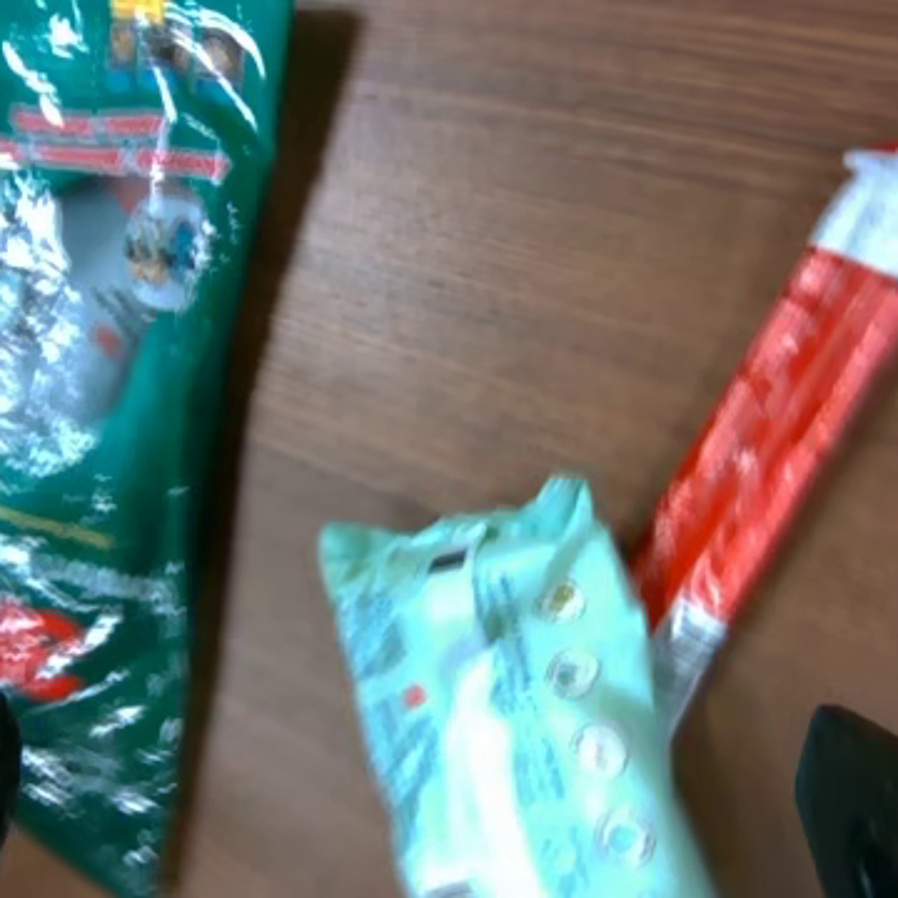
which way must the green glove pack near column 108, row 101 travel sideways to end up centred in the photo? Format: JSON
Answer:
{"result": "right"}
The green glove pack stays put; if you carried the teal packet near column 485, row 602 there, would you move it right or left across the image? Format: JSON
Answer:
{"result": "left"}
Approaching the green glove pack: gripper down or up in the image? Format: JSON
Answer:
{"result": "up"}
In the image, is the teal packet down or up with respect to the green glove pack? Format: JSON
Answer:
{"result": "down"}
